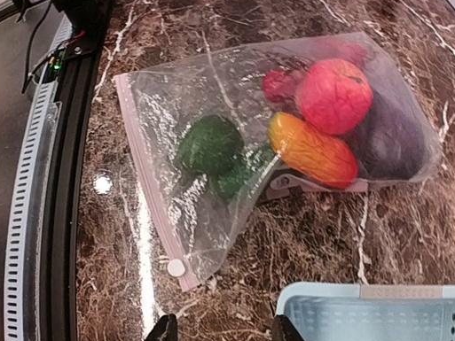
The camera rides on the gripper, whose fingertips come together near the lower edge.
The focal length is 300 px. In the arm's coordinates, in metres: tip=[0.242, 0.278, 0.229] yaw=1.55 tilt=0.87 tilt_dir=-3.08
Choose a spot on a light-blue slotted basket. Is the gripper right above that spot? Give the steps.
Light-blue slotted basket: at (376, 336)
Where the gripper would land: (245, 310)
Error right in the image ≈ 0.138 m
Error up in the image ≈ -0.038 m
Image right, in the arm's axes = (cos(yaw), sin(yaw)) = (cos(1.55), sin(1.55)) = (0.021, 1.000)
Image up, in the arm's axes = (-sin(yaw), cos(yaw)) = (-1.000, 0.021)
Move = error right × image right + error up × image up = 0.138 × (0.021, 1.000) + (-0.038) × (-1.000, 0.021) = (0.041, 0.137) m
Target = tip + move = (0.242, 0.278) + (0.041, 0.137) = (0.283, 0.415) m
Distance to move = √(0.041² + 0.137²) = 0.143 m
Lined up (within 0.02 m)? 0.143 ≥ 0.02, so no
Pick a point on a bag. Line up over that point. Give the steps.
Bag: at (318, 112)
Where the gripper would land: (245, 310)
Error right in the image ≈ 0.072 m
Error up in the image ≈ 0.163 m
Image right, in the arm's axes = (cos(yaw), sin(yaw)) = (cos(1.55), sin(1.55)) = (0.021, 1.000)
Image up, in the arm's axes = (-sin(yaw), cos(yaw)) = (-1.000, 0.021)
Move = error right × image right + error up × image up = 0.072 × (0.021, 1.000) + 0.163 × (-1.000, 0.021) = (-0.161, 0.075) m
Target = tip + move = (0.242, 0.278) + (-0.161, 0.075) = (0.081, 0.353) m
Distance to move = √((-0.161)² + 0.075²) = 0.178 m
Lined up to begin with (within 0.02 m)? 0.178 ≥ 0.02, so no
